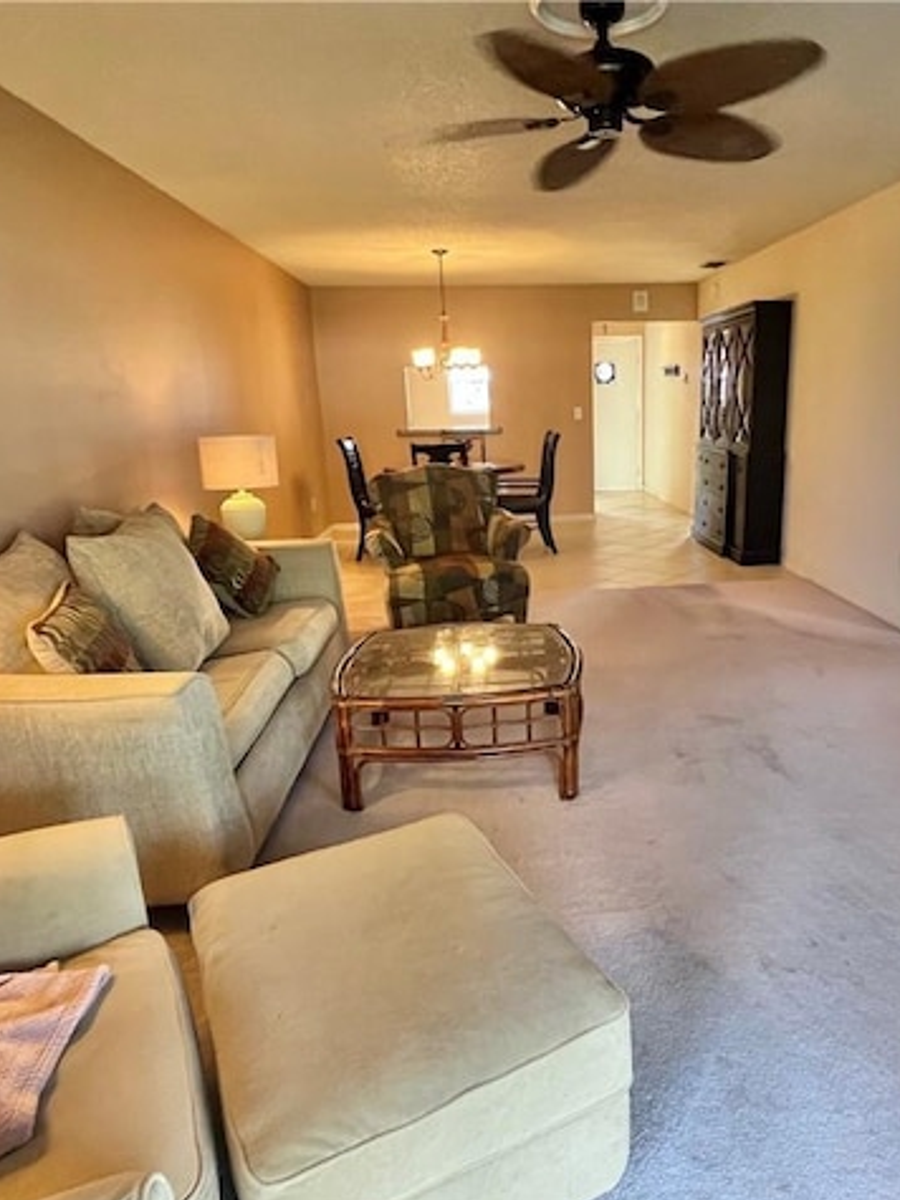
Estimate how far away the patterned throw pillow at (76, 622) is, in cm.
217.2
